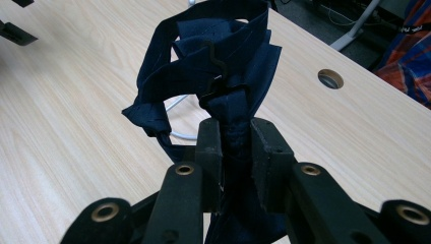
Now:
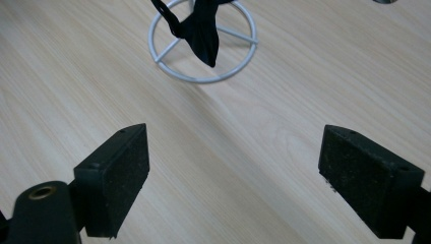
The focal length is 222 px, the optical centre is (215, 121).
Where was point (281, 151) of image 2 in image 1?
hidden
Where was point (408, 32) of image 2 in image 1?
[350, 111]
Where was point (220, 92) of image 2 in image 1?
hidden
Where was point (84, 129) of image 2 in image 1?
[85, 173]
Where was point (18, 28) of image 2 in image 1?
[37, 81]
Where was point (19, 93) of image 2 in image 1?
[29, 136]
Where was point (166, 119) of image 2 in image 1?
[158, 168]
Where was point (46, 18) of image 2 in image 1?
[63, 75]
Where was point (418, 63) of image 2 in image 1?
[358, 135]
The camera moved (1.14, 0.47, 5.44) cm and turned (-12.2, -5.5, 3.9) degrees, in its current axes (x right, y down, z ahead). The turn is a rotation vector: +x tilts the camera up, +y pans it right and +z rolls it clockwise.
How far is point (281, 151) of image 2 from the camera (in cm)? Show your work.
Match in image 1: hidden, so can't triangulate
Estimated depth ≈ 23.3 cm
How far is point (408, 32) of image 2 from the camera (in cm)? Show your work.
Match in image 1: (350, 111)
Lens distortion: small
Without the rotation = (350, 111) rotated by (12.2, 5.5, -3.9) degrees = (385, 49)
Shift in x = 385 - 408 = -23 px
Pixels from centre = 385 - 215 = 170 px
Depth = (focal length × move right - pixels from centre × move ahead) / shift = (222 × 1.14 - 170 × 5.44) / (-23) = (253.08 - 924.8) / (-23) = -671.72 / (-23) = 29.2 cm
